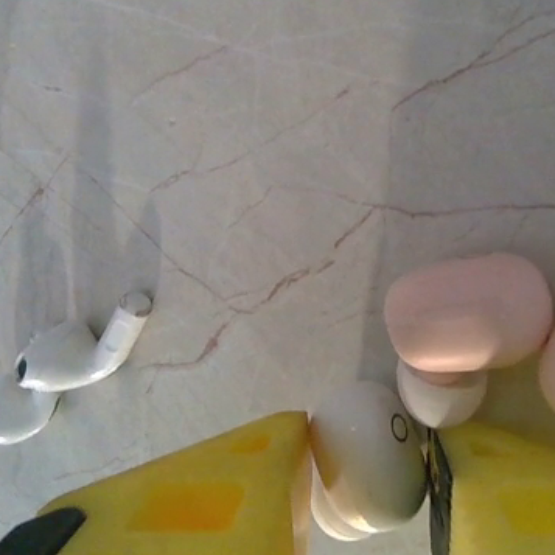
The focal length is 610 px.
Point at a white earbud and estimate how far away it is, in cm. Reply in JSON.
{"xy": [369, 454], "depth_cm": 8.4}
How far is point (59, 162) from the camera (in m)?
0.127
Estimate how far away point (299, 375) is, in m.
0.106
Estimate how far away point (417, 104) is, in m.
0.085
